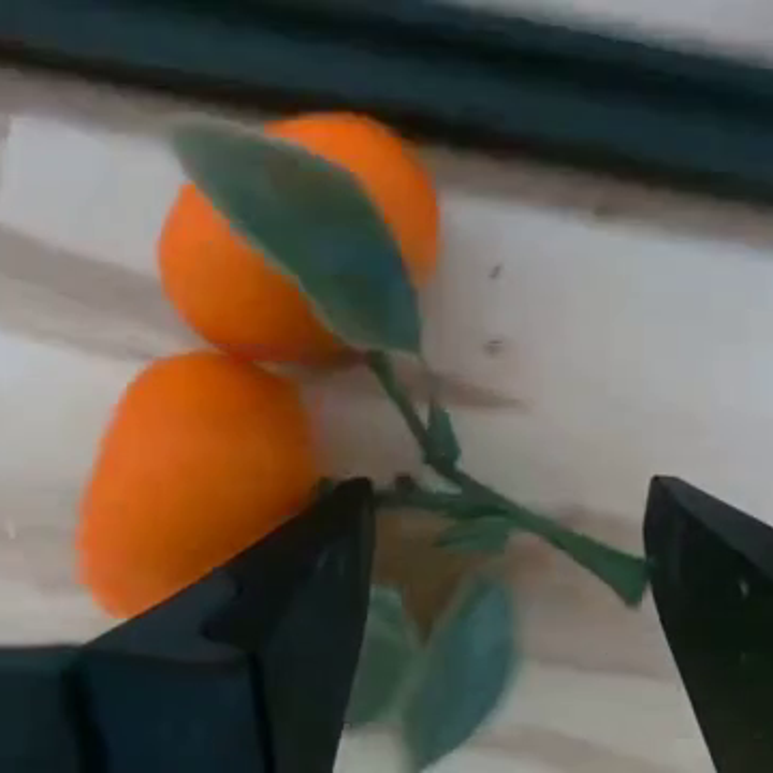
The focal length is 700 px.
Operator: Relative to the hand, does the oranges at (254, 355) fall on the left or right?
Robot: Left
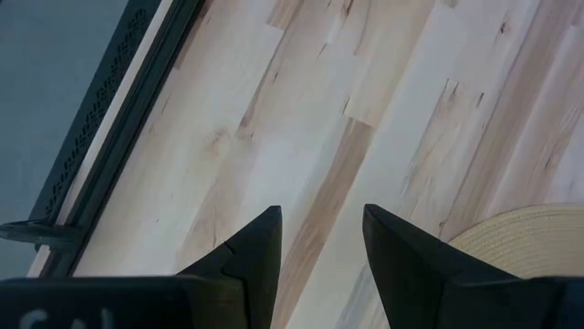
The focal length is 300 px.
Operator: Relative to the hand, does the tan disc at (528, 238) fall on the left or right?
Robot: Right
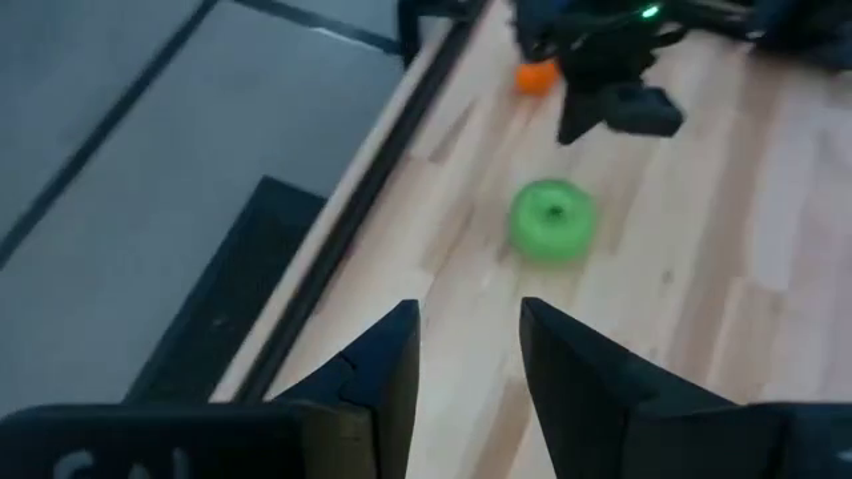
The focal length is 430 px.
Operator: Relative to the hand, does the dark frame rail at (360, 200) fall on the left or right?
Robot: Left
